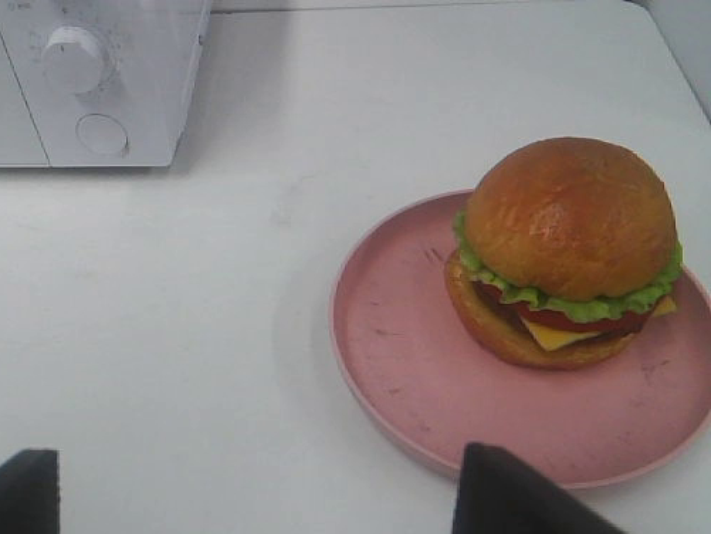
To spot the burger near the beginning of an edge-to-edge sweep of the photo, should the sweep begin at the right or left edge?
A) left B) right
B) right

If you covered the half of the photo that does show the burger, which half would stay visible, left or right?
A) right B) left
B) left

